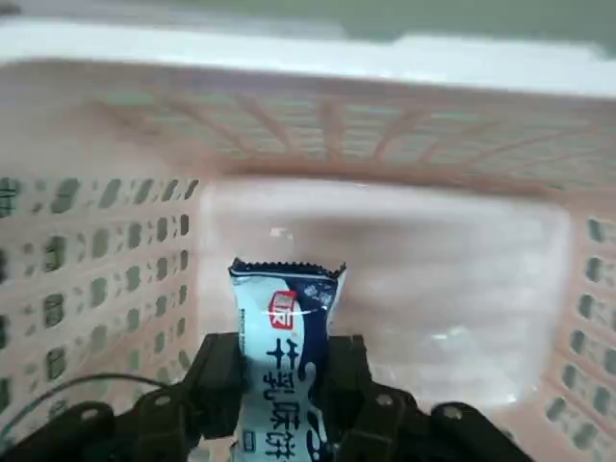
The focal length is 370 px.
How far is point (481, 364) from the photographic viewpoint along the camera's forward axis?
24.5 cm

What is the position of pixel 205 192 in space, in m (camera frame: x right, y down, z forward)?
(-0.067, -0.027, 0.237)

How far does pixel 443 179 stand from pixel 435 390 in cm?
14.0

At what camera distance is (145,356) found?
0.202 meters

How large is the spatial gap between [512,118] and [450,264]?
0.158m

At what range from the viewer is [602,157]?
0.123 meters

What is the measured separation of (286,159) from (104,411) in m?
0.159

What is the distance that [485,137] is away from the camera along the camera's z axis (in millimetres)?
115

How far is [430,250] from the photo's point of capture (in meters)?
0.237

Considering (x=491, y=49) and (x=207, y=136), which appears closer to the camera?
(x=491, y=49)

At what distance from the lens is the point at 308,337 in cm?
11.8

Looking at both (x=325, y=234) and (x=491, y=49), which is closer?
(x=491, y=49)

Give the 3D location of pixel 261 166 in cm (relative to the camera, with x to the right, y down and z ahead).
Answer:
(-3.1, -4.3, 23.0)

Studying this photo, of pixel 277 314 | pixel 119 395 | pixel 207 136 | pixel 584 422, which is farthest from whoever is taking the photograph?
pixel 584 422

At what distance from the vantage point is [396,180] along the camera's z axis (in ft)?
0.752

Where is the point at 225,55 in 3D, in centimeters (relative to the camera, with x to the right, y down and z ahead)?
(-1.7, -3.6, 7.4)

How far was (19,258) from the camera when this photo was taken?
0.120 meters

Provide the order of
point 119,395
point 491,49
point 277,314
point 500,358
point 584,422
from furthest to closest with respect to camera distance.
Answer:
point 500,358 > point 584,422 > point 119,395 > point 277,314 > point 491,49

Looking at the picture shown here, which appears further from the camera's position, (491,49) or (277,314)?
(277,314)

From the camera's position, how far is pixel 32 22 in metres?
0.073

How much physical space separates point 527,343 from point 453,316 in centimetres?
5.1

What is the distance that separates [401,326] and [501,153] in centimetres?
13.9

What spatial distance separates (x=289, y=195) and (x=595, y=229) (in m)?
0.178
